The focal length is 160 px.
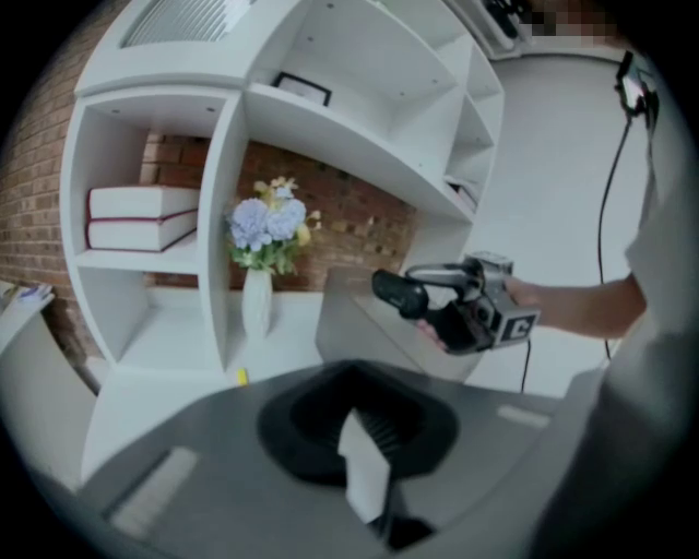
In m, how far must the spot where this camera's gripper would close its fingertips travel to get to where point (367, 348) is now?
0.158

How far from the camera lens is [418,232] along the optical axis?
2.278 ft

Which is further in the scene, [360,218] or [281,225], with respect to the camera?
[360,218]

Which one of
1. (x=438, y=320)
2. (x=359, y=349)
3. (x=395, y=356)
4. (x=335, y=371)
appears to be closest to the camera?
(x=335, y=371)

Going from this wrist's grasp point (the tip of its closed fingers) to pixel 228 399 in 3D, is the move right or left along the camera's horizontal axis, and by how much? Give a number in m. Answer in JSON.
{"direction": "left", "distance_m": 0.052}

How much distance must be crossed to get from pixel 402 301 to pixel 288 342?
358 mm

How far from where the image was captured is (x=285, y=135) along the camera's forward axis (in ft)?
0.871

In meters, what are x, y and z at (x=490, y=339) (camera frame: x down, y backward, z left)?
(0.074, -0.165, -0.179)

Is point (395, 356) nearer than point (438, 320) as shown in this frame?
Yes

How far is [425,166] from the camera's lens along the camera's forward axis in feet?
1.121

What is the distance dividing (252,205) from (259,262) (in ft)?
0.370

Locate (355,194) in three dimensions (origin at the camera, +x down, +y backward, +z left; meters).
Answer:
(-0.316, -0.562, -0.019)

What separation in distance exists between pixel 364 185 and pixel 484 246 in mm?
507

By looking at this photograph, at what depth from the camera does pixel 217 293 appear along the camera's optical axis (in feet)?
0.894

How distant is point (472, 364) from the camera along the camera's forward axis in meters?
0.224

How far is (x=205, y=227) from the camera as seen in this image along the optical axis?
0.173m

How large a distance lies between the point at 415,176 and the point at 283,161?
1.236 feet

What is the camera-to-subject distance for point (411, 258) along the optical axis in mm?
726

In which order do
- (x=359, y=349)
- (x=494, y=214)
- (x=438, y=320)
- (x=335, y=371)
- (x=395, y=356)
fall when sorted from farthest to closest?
(x=494, y=214) > (x=359, y=349) > (x=438, y=320) > (x=395, y=356) > (x=335, y=371)

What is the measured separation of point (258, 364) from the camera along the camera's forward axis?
34.4 cm

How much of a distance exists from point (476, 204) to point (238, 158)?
695 mm

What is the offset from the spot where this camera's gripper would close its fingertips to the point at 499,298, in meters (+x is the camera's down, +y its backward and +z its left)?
(-0.032, -0.050, -0.174)

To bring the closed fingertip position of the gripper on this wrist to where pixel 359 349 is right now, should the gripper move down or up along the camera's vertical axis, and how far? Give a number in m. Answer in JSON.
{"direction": "down", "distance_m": 0.067}

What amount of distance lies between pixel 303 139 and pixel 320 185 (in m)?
0.222

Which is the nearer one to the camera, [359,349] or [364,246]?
[359,349]

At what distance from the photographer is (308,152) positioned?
34.9cm

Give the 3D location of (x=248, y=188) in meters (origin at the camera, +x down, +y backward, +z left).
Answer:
(-0.270, -0.397, 0.297)
